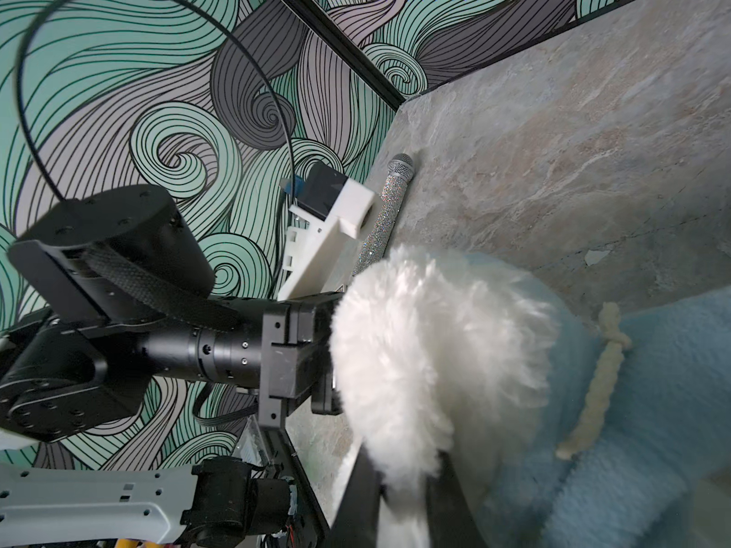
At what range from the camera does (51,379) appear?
196mm

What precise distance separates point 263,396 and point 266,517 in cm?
37.8

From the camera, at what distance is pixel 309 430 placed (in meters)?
0.535

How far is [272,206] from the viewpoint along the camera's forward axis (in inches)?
28.14

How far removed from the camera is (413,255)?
0.097 meters

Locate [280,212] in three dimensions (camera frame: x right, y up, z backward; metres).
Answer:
(-0.186, 0.131, -0.724)

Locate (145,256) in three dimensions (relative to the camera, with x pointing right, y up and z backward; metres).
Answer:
(-0.116, 0.009, -0.181)

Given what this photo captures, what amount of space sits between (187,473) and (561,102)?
2.117 feet

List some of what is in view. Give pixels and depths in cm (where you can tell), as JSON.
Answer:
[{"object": "glittery tube", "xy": [389, 199], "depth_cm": 54.7}, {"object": "garment", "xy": [686, 403]}]

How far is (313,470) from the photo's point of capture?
48.6cm

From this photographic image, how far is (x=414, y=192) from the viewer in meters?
0.552

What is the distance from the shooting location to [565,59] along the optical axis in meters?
0.378

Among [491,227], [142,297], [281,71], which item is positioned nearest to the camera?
[142,297]

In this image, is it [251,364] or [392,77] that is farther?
[392,77]

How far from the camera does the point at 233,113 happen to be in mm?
650

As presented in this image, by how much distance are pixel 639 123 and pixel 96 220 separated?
43.4 centimetres

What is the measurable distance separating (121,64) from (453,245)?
0.615m
